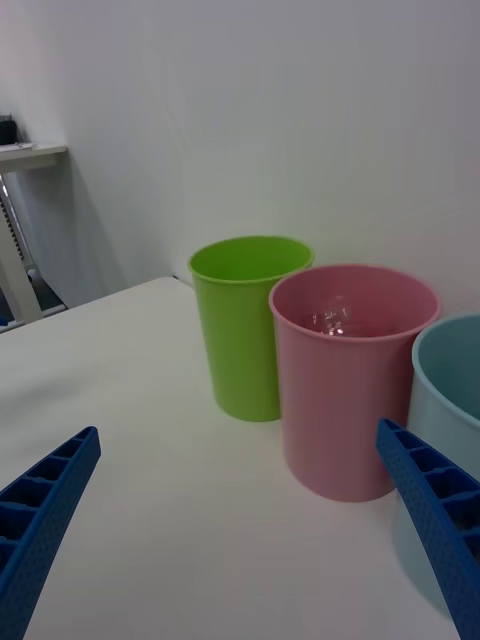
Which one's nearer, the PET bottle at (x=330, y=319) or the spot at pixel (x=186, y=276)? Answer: PET bottle at (x=330, y=319)
